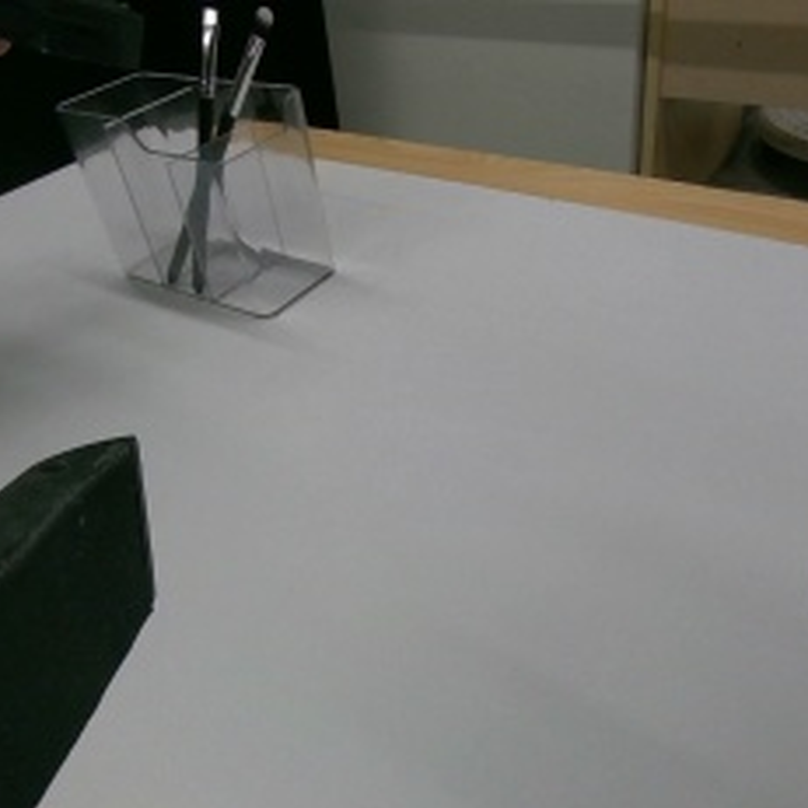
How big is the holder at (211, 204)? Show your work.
Real size ~ 13.0 cm
Opposite edges: (174, 74), (218, 301)
Apparent size = sqrt((218 - 174)**2 + (301 - 74)**2) = 231 px
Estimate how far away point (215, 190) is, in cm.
35.8
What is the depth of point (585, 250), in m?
0.417
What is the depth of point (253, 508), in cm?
29.2
